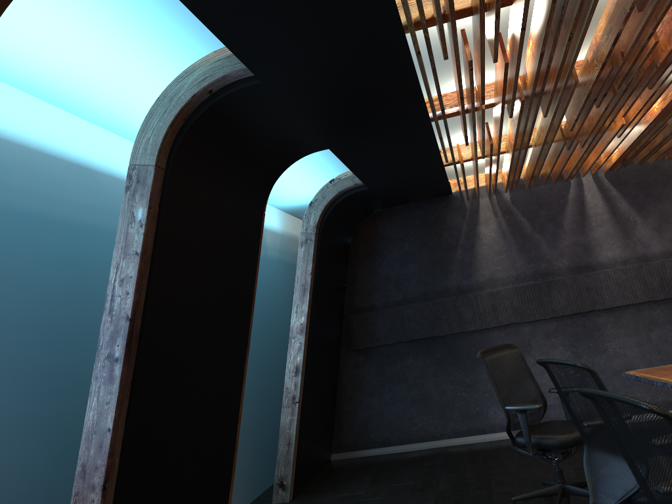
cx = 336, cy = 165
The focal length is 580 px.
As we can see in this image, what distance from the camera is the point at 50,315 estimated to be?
388 cm

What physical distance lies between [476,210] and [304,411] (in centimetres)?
335

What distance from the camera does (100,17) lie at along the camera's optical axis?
3.40m

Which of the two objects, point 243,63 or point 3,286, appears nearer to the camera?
point 243,63

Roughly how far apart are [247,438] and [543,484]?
123 inches

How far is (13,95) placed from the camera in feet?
13.1

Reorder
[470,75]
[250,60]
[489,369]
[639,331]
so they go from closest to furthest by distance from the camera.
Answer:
[250,60], [470,75], [489,369], [639,331]

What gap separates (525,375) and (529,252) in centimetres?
271

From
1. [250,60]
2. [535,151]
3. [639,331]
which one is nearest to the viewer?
[250,60]

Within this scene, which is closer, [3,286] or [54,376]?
[3,286]

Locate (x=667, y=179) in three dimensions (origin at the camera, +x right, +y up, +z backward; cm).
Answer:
(413, -17, -718)

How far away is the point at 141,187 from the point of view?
3292 mm

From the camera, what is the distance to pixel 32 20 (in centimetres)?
332

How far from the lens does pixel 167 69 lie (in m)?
4.15

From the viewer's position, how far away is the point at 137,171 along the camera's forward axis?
3.32 meters

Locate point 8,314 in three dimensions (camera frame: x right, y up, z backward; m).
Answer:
(-2.02, -0.92, -3.55)

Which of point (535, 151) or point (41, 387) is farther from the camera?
point (535, 151)

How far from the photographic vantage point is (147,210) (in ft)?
10.7

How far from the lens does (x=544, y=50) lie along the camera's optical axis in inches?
130

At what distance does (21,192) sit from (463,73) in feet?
11.9

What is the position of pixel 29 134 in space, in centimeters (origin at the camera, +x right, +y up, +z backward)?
(-217, 22, -407)

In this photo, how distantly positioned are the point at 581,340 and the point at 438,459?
88.1 inches

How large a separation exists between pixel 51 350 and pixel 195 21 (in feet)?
7.76
